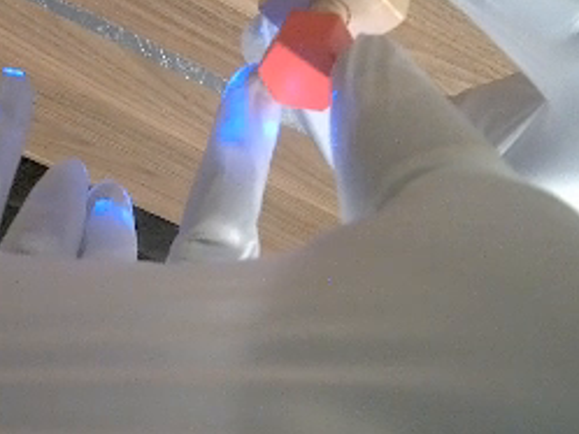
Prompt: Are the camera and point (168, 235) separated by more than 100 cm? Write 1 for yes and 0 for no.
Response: 0

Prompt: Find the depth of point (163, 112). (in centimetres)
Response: around 46.8 cm

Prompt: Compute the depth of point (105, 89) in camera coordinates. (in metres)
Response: around 0.447 m

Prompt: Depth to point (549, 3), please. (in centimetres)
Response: around 14.6 cm

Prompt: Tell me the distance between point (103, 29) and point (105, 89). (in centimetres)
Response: around 6.9 cm

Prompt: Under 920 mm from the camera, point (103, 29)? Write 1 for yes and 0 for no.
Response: 1

